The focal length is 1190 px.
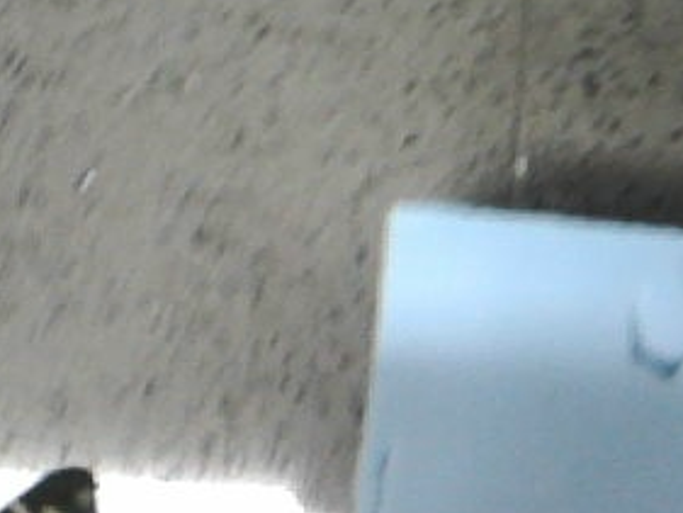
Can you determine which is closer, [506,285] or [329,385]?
[506,285]

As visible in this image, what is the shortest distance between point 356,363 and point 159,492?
42 millimetres

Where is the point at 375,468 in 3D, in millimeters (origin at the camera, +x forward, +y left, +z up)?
(161, -5, -28)

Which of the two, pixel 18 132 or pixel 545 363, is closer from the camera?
pixel 545 363

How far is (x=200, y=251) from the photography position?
0.741 ft

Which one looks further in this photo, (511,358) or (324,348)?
(324,348)

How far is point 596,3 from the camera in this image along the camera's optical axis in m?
0.217

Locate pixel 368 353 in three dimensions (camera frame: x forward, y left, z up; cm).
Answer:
(22.0, -0.5, -1.8)

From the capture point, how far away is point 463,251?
160 mm

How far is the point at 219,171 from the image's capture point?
0.226 meters

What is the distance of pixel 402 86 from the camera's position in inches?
8.73

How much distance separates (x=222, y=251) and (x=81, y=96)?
3.9 cm

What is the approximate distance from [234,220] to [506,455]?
85 mm

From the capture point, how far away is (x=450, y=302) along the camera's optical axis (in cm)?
16.0

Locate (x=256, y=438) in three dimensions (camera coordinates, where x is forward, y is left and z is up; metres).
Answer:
(0.223, 0.015, -0.033)

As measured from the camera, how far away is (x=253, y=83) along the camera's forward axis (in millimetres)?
226

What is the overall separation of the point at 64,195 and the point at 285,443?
61 millimetres

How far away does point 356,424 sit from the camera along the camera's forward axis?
0.220 m

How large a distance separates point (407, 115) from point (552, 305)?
0.239 ft

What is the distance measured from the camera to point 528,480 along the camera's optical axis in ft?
0.516
